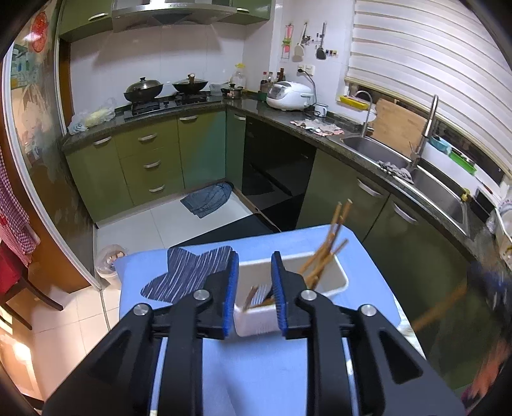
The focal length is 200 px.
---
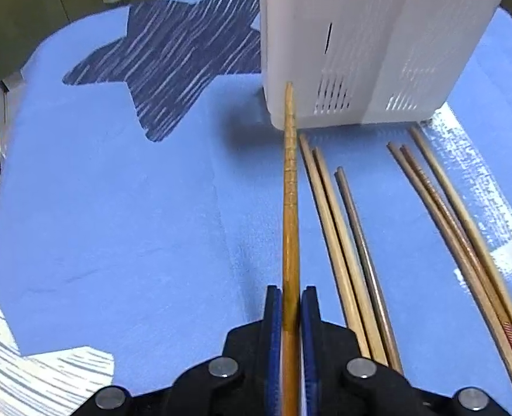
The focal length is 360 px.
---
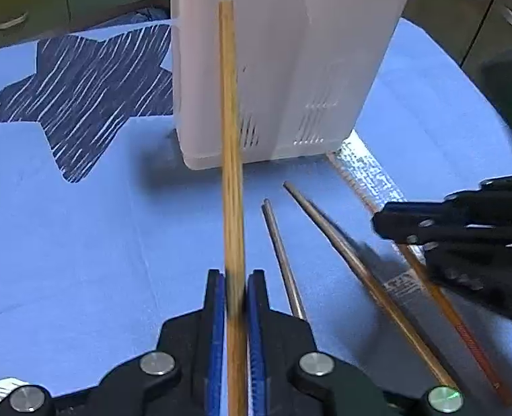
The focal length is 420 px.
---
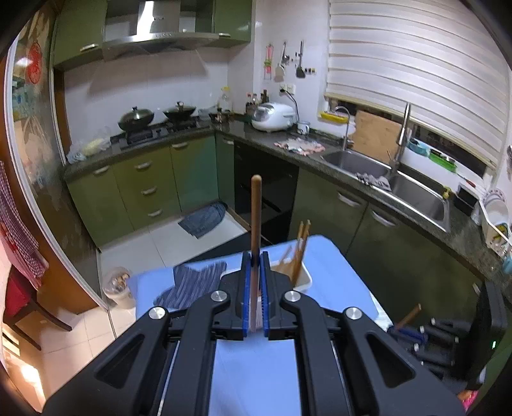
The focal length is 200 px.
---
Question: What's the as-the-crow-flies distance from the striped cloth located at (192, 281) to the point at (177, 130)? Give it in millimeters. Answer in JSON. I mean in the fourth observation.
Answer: {"estimate_mm": 1379}

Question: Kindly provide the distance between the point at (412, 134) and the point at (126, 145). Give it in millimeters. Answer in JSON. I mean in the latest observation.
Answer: {"estimate_mm": 2021}

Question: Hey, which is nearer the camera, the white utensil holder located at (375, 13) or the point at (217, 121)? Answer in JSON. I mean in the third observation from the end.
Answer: {"estimate": "white utensil holder located at (375, 13)"}

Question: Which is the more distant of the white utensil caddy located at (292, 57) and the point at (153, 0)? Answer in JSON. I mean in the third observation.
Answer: {"estimate": "point at (153, 0)"}

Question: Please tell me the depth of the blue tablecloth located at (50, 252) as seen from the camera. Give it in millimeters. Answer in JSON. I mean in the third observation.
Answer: {"estimate_mm": 252}

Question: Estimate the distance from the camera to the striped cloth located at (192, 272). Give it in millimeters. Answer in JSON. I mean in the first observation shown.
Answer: {"estimate_mm": 382}

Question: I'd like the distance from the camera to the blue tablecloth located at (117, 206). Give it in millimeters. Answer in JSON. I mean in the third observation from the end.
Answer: {"estimate_mm": 232}

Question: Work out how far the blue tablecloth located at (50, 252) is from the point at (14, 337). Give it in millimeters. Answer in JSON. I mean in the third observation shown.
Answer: {"estimate_mm": 63}

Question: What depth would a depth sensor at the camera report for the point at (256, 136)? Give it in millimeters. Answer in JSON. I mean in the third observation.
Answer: {"estimate_mm": 289}

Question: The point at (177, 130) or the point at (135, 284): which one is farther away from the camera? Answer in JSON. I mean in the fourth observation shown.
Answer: {"estimate": "point at (177, 130)"}

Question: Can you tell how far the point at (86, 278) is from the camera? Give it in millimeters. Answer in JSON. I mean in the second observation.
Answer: {"estimate_mm": 210}

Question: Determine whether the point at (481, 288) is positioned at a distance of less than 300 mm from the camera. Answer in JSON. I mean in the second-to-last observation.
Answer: {"estimate": true}

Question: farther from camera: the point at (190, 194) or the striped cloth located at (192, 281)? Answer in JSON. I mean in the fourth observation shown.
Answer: {"estimate": "point at (190, 194)"}

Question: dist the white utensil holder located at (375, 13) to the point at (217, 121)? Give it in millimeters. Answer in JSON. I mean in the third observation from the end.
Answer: {"estimate_mm": 139}

